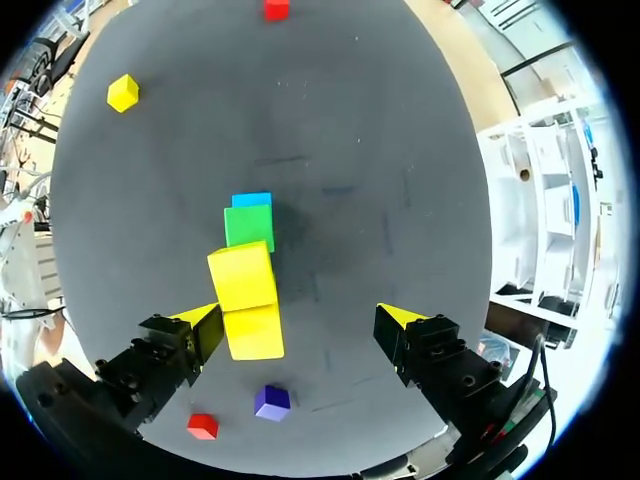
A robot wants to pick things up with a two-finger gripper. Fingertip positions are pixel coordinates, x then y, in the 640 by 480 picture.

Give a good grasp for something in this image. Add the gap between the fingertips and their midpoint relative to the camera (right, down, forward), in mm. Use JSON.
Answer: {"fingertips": [[202, 294], [309, 289]], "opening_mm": 72, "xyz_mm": [-34, 38, 129]}

